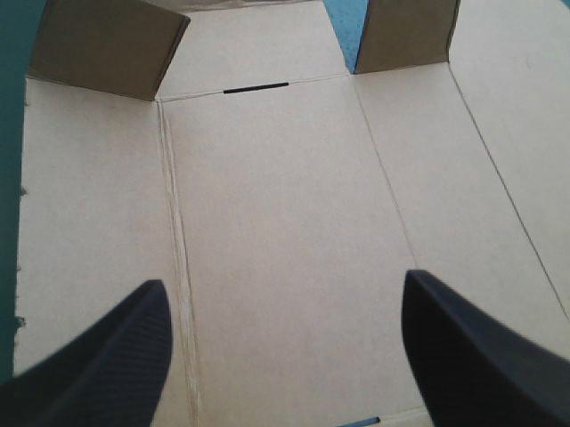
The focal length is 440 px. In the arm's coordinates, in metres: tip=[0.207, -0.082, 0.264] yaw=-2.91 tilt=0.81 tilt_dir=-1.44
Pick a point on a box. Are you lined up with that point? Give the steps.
Box: at (285, 223)
Where the gripper would land if lowered vertically: (254, 363)
Offset right in the picture ~ 0.023 m
Offset up in the picture ~ 0.103 m
Picture right, in the arm's axes = (cos(yaw), sin(yaw)) = (cos(-2.91), sin(-2.91)) = (-0.973, -0.230)
Picture up, in the arm's axes = (-sin(yaw), cos(yaw)) = (0.230, -0.973)
Move = offset right * picture right + offset up * picture up = 0.023 * (-0.973, -0.230) + 0.103 * (0.230, -0.973) = (0.001, -0.106) m
Goal = tip + move = (0.207, -0.082) + (0.001, -0.106) = (0.208, -0.188) m
Distance to move = sqrt(0.001**2 + (-0.106)**2) = 0.106 m
Lined up (within 0.02 m)? 0.106 >= 0.02, so no
